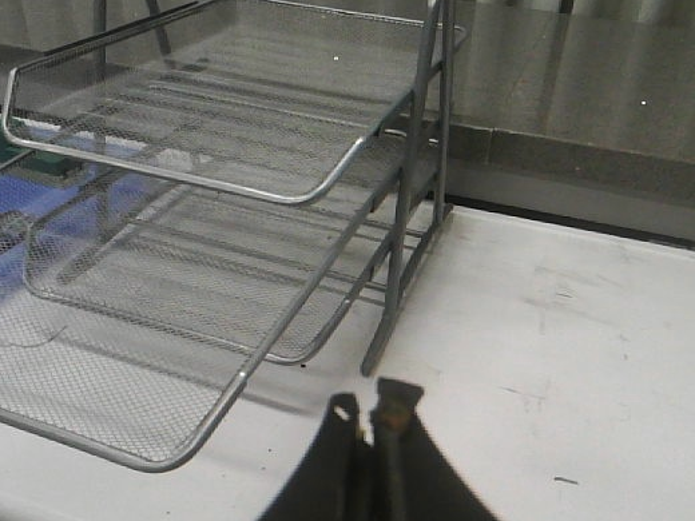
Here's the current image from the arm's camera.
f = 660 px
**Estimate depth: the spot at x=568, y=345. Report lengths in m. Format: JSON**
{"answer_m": 0.536}

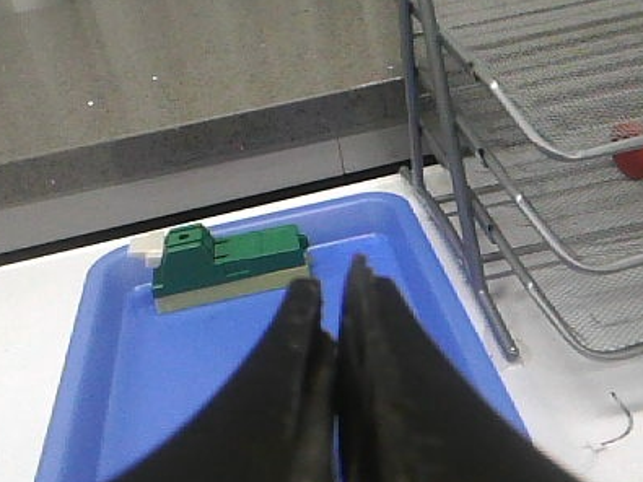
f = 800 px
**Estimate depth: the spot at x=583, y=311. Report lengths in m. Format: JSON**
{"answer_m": 0.530}

